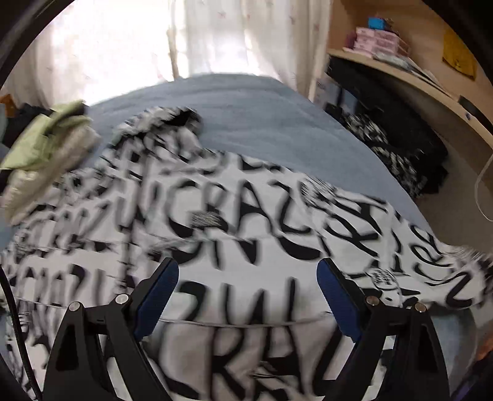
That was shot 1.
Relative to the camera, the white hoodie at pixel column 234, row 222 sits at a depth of 0.24 m.
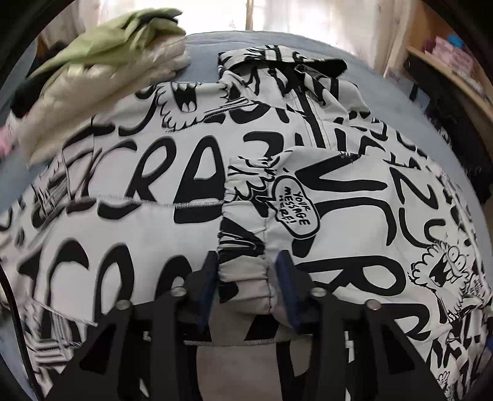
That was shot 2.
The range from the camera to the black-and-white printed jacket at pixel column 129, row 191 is 0.14 m.
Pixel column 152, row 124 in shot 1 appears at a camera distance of 0.34 m.
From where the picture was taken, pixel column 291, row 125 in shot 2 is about 0.20 m away.
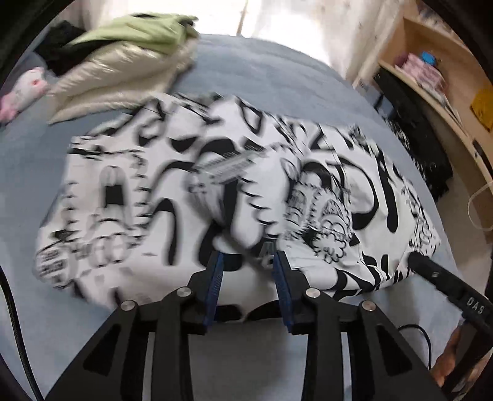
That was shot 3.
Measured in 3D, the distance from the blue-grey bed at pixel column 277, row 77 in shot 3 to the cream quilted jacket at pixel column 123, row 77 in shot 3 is 0.35 m.
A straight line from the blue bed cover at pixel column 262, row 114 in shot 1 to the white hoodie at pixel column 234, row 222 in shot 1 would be 0.35 m long.
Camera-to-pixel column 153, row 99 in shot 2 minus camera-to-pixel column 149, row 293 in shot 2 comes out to 0.08 m.
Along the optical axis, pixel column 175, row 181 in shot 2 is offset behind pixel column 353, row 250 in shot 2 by 0.03 m.
